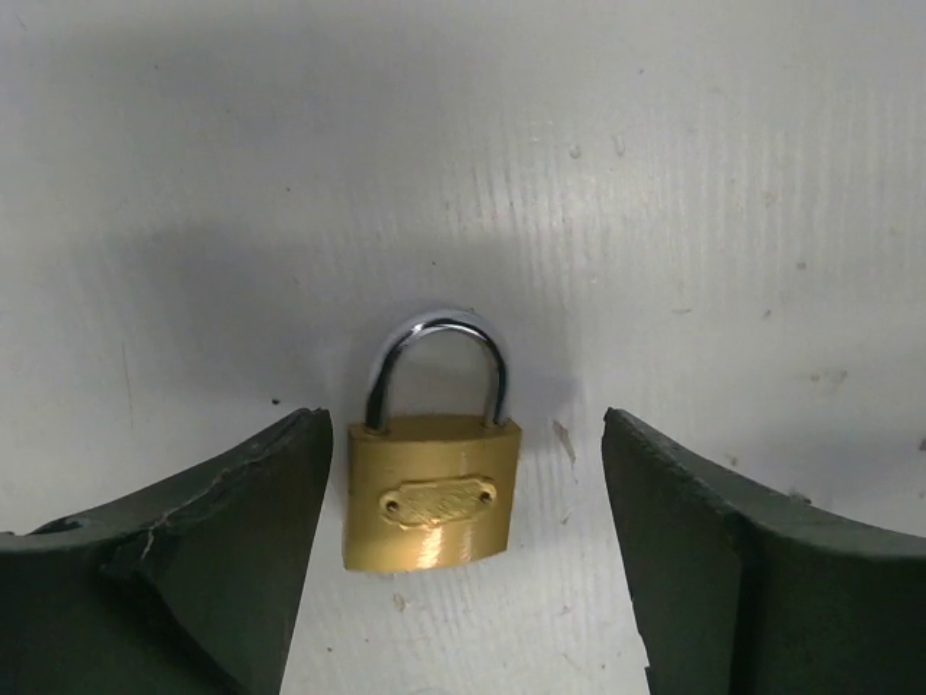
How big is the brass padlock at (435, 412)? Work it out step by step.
Actual span ≈ 6.8 cm
Opposite edges: (429, 566), (439, 312)
Span in the image = √((439 − 429)² + (566 − 312)²) = 254 px
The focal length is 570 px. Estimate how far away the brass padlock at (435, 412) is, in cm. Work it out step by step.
Depth = focal length × actual span / span in the image = 570 × 6.8 / 254 = 15.3 cm
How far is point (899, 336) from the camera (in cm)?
17.4
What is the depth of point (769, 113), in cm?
15.1
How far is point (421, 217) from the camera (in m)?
0.147
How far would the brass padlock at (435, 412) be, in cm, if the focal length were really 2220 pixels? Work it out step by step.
Depth = focal length × actual span / span in the image = 2220 × 6.8 / 254 = 59.4 cm
